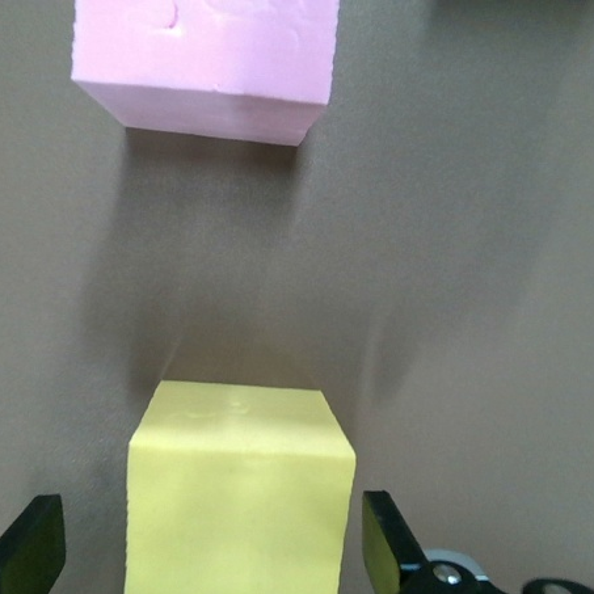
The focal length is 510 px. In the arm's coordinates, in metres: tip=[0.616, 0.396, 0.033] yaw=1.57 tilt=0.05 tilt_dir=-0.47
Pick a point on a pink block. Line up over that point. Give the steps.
Pink block: pixel (205, 59)
Spot straight below the gripper: (213, 501)
Error right in the picture ≈ 0.003 m
Error up in the picture ≈ 0.127 m
Picture right, in the arm's axes = (cos(yaw), sin(yaw)) = (cos(1.57), sin(1.57)) = (0.001, 1.000)
Picture up, in the arm's axes = (-sin(yaw), cos(yaw)) = (-1.000, 0.001)
Move = error right · picture right + error up · picture up = 0.003 · (0.001, 1.000) + 0.127 · (-1.000, 0.001) = (-0.127, 0.003) m
Target = tip + move = (0.616, 0.396) + (-0.127, 0.003) = (0.489, 0.399) m
Length of the move = √((-0.127)² + 0.003²) = 0.127 m
Already lined up (within 0.02 m)? 0.127 ≥ 0.02, so no
